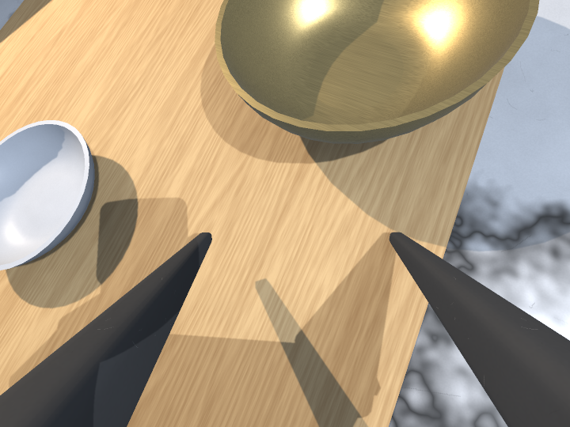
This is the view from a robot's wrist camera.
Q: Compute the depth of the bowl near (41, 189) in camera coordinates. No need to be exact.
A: I'd estimate 19 cm.
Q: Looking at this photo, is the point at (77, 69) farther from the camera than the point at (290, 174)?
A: Yes
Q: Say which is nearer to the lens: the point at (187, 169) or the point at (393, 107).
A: The point at (393, 107), it seems.
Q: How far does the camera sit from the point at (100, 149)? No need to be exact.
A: It's 19 cm away.
